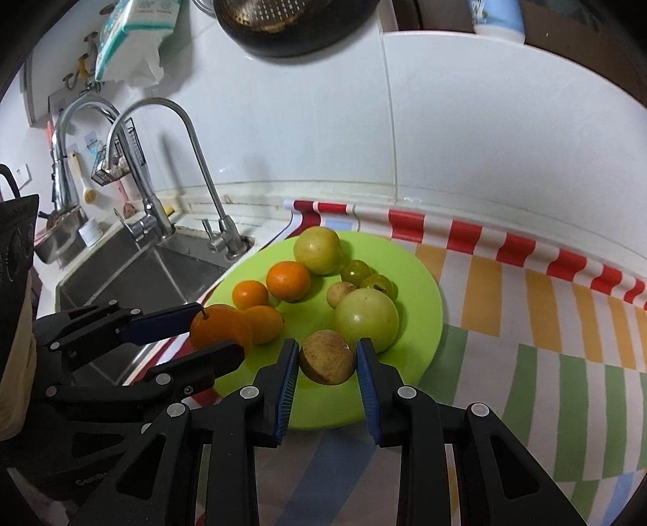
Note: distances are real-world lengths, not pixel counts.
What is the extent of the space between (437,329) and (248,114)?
36.1cm

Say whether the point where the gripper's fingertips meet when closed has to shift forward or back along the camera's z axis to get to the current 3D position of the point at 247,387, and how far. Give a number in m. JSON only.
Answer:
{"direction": "back", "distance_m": 0.050}

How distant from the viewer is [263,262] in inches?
10.76

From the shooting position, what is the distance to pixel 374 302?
168 millimetres

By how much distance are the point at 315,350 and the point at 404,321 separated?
104 mm

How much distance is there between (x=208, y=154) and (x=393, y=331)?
1.432 feet

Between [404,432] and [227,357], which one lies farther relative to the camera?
[227,357]

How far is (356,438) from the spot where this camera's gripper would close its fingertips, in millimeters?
71

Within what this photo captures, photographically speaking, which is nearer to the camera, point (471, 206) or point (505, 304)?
point (505, 304)

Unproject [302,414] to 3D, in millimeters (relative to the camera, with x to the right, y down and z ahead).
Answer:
(-16, 89, 145)

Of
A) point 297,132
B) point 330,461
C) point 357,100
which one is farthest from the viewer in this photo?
point 297,132

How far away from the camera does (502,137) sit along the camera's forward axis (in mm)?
171

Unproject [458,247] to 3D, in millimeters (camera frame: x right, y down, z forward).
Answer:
(151, -36, 256)

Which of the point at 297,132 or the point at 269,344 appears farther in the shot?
the point at 297,132

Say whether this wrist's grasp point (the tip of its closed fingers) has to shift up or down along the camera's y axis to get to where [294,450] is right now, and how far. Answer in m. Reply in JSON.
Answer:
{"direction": "down", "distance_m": 0.078}

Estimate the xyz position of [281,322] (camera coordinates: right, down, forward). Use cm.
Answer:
(-3.8, 3.6, 20.0)

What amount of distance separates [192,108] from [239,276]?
0.340 m

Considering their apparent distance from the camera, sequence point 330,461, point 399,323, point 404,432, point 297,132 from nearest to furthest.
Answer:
point 404,432, point 330,461, point 399,323, point 297,132

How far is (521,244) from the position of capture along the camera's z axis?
204 mm

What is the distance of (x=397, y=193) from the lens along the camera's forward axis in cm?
27.9

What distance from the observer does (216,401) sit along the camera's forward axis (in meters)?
0.168

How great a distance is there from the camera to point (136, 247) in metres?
0.499

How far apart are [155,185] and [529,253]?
32.98 inches

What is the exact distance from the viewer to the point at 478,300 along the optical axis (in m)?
0.204

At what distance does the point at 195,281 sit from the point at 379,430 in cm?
34.5

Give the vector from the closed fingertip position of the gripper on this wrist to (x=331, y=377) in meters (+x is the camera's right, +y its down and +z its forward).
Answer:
(0.001, 0.009, -0.022)

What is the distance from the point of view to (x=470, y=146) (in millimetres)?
197
